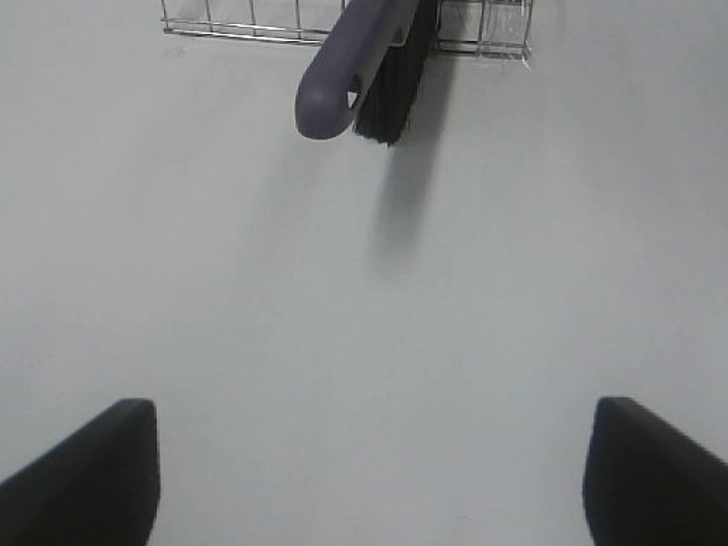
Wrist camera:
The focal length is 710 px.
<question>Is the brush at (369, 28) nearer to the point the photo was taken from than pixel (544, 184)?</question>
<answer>yes</answer>
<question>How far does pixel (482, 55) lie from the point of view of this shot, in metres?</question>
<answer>Close to 0.566 metres.</answer>
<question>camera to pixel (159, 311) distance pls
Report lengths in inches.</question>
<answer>I'd estimate 16.0 inches.</answer>
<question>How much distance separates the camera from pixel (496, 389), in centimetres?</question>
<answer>37.8 centimetres.</answer>
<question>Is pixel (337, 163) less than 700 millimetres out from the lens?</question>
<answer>yes</answer>
